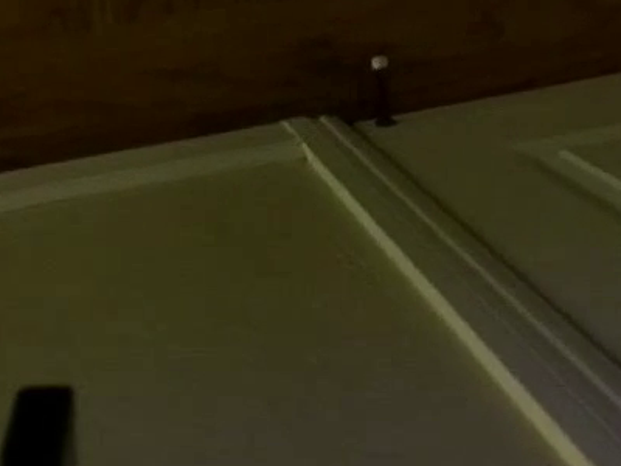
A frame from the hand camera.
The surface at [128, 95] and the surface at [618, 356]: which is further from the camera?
The surface at [128, 95] is the farther one.

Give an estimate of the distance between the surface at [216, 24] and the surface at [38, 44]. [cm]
Around 18.2 cm, point to point.

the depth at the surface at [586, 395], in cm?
Its depth is about 65.2 cm.

